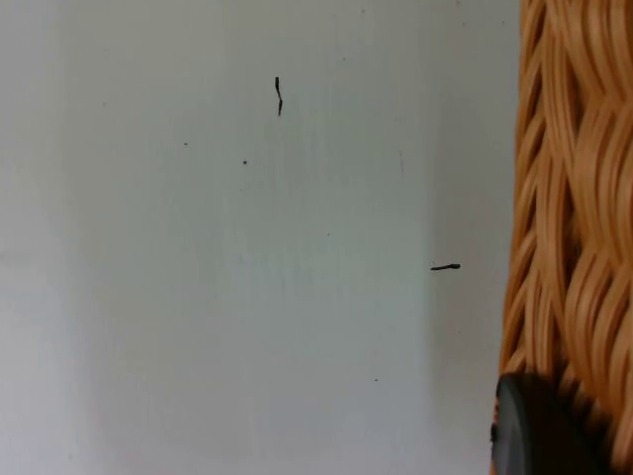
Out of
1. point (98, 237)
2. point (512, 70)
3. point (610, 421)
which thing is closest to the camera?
point (610, 421)

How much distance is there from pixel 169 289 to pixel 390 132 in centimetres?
10.2

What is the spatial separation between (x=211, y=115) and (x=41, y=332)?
0.094 m

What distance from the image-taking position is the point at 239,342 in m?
0.234

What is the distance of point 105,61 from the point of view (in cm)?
20.4

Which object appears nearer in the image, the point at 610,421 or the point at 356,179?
the point at 610,421

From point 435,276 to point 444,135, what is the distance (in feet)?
0.191

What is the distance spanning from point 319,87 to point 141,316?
105 mm

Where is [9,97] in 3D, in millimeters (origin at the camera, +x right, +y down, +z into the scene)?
(-97, -44, 197)

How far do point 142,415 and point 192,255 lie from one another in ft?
0.204

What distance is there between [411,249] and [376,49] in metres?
0.079

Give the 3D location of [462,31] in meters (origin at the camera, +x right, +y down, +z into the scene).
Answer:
(0.057, -0.080, 0.240)

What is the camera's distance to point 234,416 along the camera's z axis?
239mm

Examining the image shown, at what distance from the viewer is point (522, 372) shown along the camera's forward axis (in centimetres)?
11.8

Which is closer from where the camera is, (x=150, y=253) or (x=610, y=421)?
(x=610, y=421)

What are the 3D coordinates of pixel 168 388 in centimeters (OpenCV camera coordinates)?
(-5.5, 5.6, 22.8)

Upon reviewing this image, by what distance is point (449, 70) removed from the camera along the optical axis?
9.50 inches

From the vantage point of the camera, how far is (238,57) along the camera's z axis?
21.8cm

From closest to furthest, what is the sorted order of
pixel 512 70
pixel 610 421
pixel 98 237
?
pixel 610 421 → pixel 98 237 → pixel 512 70

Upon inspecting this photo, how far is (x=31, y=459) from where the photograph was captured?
216 millimetres

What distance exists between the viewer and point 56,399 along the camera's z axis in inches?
8.50

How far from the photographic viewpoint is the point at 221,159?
22.1 cm

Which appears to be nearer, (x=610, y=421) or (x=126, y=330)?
(x=610, y=421)
